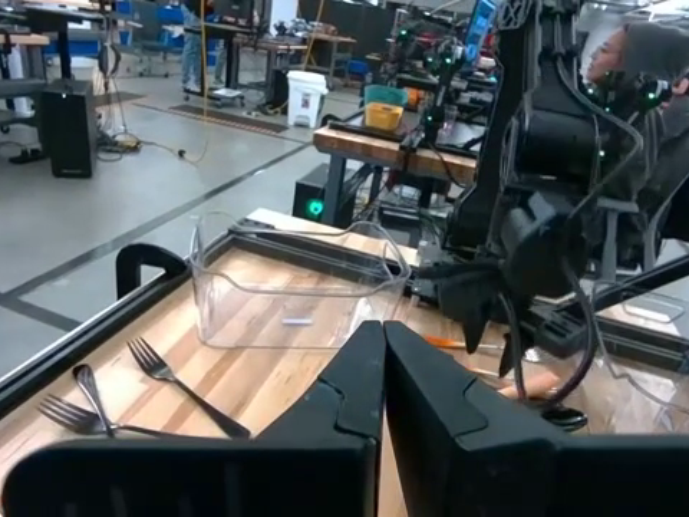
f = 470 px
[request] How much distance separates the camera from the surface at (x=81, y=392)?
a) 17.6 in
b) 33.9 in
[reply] a
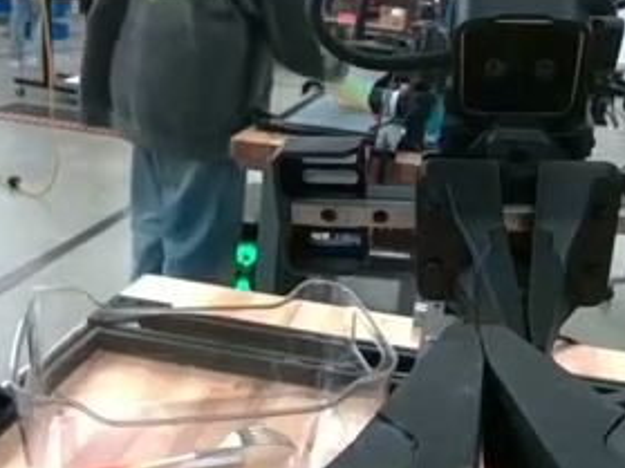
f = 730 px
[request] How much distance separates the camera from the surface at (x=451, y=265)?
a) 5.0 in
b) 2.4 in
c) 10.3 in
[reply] c
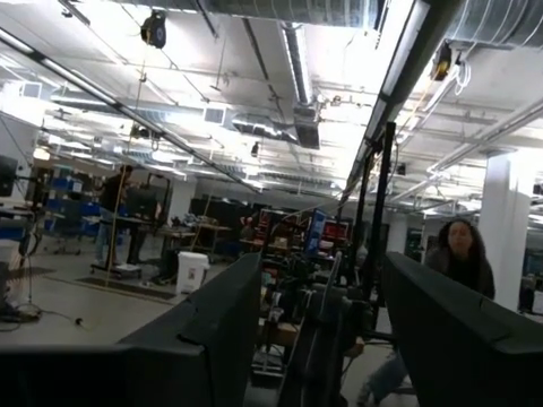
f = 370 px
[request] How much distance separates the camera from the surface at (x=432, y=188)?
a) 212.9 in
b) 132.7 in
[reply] a
